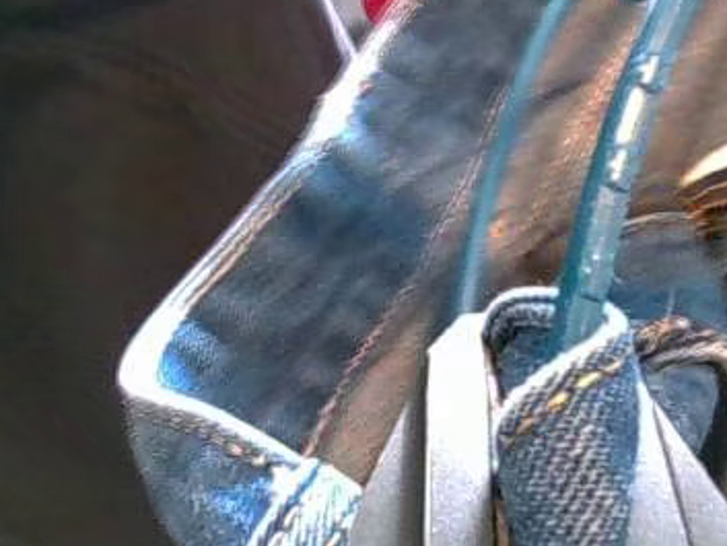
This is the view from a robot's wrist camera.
I'm trying to figure out how much farther back the spot at pixel (237, 460) is than the spot at pixel (594, 369). Any idea? No need to be exact.
4 centimeters
How much distance lies between the spot at pixel (237, 460) and the spot at pixel (382, 363), point to point? No need to be exact.
4 centimeters
For the spot at pixel (382, 363) and the spot at pixel (598, 458), how much farther from the camera is the first? No need to be exact.
8 centimeters
What's the depth of the spot at pixel (606, 324) in this frame? No need to be exact.
8 centimeters
Give me the depth of the spot at pixel (534, 413). No need to be exact.
7 centimeters
What's the distance to the spot at pixel (454, 489) from the camera position? No need to be exact.
8 centimeters
